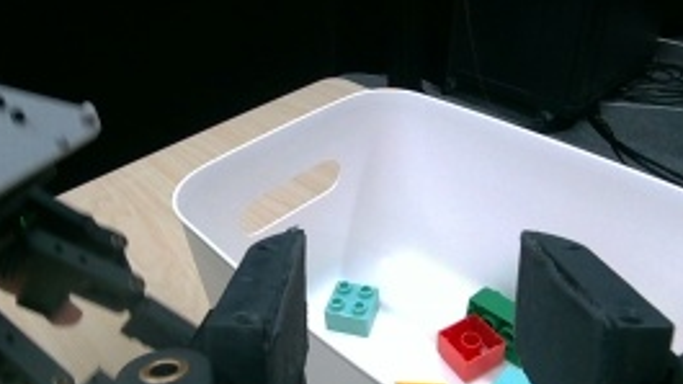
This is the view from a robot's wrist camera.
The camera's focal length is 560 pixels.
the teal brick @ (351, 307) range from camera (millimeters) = 387
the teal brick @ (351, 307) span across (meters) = 0.035
